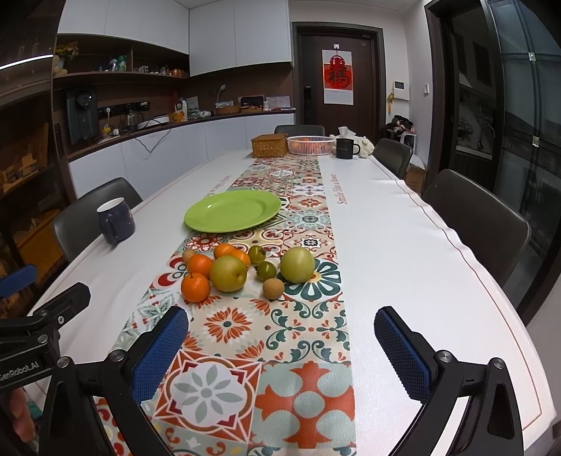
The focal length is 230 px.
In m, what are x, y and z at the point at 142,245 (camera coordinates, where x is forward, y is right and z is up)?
(0.417, -0.295, -0.033)

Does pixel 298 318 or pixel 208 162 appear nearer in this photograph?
pixel 298 318

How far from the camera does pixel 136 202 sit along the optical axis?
0.674m

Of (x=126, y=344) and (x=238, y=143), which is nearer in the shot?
(x=126, y=344)

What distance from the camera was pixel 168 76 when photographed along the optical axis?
5.211ft

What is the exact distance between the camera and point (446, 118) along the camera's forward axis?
4.591 ft

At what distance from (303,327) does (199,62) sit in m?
2.444

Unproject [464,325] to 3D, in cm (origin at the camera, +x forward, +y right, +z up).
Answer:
(20.6, 24.6, -12.5)

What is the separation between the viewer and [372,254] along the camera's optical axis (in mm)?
358

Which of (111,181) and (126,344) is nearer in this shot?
(126,344)

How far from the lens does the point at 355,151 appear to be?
1.027 m

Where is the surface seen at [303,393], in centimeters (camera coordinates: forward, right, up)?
(16.9, 2.2, -15.4)

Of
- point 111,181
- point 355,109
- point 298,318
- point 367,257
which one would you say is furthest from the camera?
point 355,109

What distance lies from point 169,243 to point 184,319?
1.189 ft

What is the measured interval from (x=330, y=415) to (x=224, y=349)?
0.435 feet

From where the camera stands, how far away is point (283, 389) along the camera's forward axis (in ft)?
0.572

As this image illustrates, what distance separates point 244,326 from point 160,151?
1550 millimetres

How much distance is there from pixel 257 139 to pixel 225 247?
85.1 centimetres

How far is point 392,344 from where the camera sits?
0.270ft

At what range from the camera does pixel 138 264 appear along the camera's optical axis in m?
0.361

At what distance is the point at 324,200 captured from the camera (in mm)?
568

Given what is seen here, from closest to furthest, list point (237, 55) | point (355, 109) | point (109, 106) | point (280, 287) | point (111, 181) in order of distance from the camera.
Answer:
point (280, 287), point (111, 181), point (109, 106), point (237, 55), point (355, 109)

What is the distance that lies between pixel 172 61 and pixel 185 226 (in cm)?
231.6
